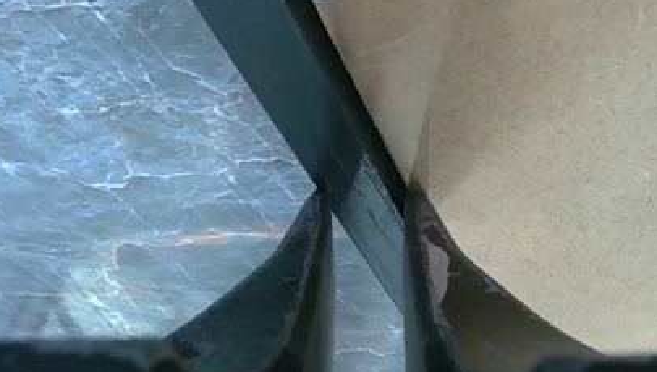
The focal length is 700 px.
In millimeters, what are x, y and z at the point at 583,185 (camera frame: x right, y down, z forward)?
(55, 0, 147)

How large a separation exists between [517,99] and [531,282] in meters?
0.074

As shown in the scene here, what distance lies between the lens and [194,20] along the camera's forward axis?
0.426 ft

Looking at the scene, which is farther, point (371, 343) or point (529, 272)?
point (371, 343)

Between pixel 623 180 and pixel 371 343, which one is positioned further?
pixel 371 343

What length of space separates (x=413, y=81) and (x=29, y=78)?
3.35 inches

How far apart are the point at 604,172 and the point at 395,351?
131 millimetres

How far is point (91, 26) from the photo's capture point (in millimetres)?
138

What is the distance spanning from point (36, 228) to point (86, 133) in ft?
0.212

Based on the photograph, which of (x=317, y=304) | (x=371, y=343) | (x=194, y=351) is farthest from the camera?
(x=371, y=343)

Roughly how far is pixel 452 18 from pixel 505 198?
5.5cm

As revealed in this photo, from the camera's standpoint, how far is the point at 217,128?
6.24 inches

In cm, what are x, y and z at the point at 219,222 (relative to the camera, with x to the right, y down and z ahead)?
(-2.9, 0.9, 19.6)

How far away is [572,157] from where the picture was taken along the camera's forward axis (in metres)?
0.140

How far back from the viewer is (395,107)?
139 mm

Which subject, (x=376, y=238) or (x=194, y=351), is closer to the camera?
(x=194, y=351)

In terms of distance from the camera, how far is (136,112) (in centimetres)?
15.9

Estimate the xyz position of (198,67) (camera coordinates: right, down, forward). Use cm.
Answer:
(-2.6, -2.4, 14.1)

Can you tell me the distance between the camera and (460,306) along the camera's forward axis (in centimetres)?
8.7

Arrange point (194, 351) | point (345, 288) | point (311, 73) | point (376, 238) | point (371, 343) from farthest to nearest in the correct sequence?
point (371, 343)
point (345, 288)
point (376, 238)
point (311, 73)
point (194, 351)

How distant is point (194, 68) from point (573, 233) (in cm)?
9.5

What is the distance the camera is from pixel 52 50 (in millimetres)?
147

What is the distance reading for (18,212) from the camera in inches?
8.40
